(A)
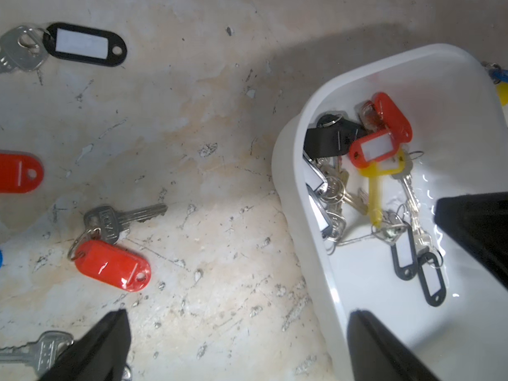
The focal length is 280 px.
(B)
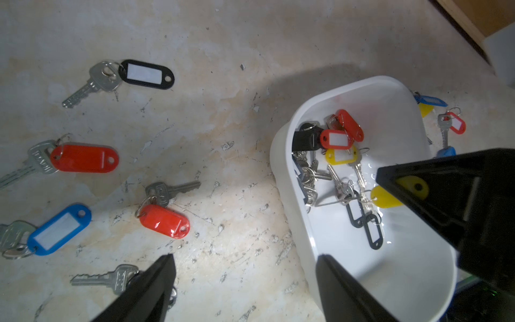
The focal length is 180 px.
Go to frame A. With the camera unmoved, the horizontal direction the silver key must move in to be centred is right.
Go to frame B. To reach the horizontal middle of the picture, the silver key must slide right.
